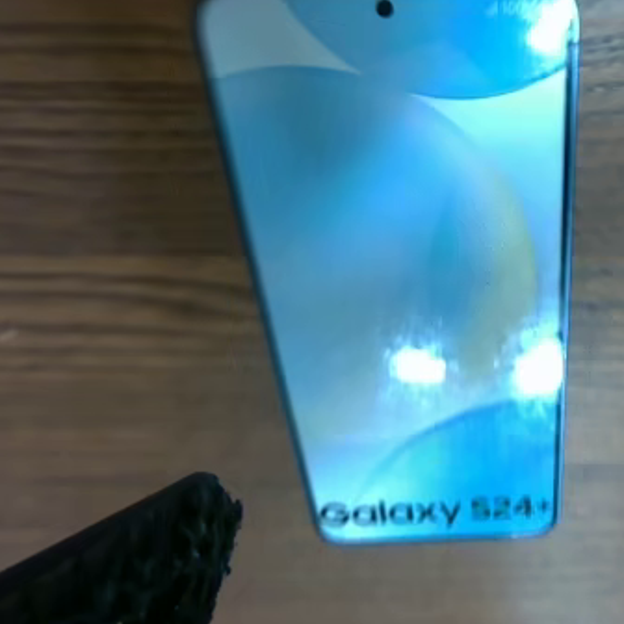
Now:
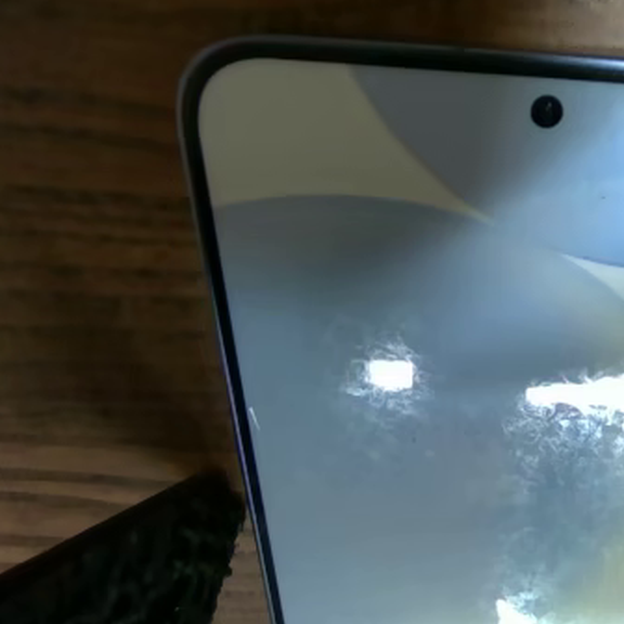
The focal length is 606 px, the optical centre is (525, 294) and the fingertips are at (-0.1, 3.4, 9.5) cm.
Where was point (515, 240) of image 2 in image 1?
[380, 87]
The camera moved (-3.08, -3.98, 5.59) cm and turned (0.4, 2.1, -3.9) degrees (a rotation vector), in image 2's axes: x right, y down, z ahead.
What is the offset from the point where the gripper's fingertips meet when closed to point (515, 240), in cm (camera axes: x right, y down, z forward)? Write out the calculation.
In image 1: (380, 87)
Lens distortion: small
Without the rotation = (380, 87) rotated by (-0.4, -2.1, 3.9) degrees = (371, 80)
Parallax in y = 80 − 240 = -160 px
Pixels from centre = 80 − 294 = -214 px
Depth = (focal length × move down − pixels from centre × move ahead) ÷ parallax = (606 × (-3.98) − (-214) × 5.59) ÷ (-160) = (-2411.88 − (-1196.26)) ÷ (-160) = -1215.62 ÷ (-160) = 7.6 cm
Right of the camera = (x − centre x) × depth ÷ focal length = (515 − 525) × 7.6 ÷ 606 = -0.1 cm
Down from the camera = (y − centre y) × depth ÷ focal length = (240 − 294) × 7.6 ÷ 606 = -0.7 cm
Offset = (right, down, depth) − fingertips = (-0.1, -0.7, 7.6) − (-0.1, 3.4, 9.5) = (0.0, -4.1, -1.9) cm
Would closing now pinch that exact spot? no
